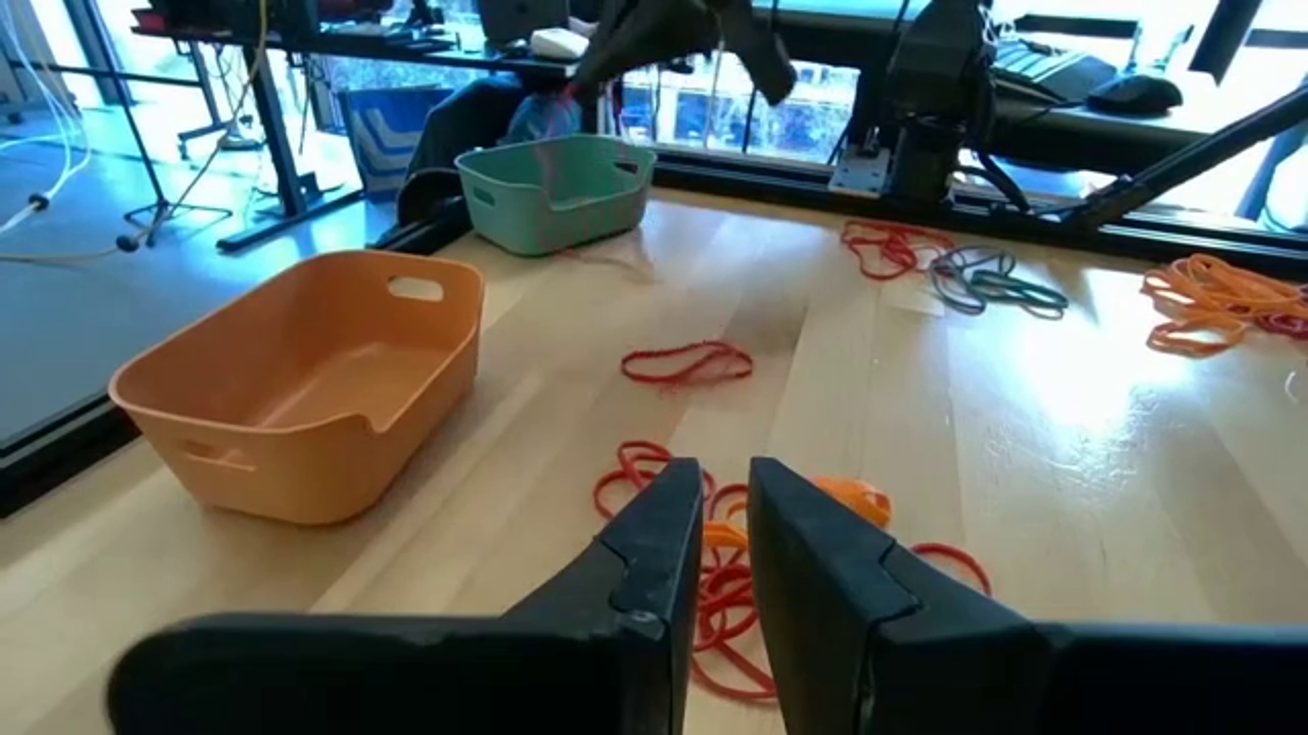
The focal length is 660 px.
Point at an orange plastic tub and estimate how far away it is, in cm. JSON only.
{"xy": [289, 399], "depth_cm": 33.5}
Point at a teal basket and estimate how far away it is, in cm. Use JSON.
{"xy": [524, 207], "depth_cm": 48.6}
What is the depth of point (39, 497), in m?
0.277
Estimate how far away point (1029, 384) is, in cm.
39.0
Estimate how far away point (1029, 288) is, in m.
0.504
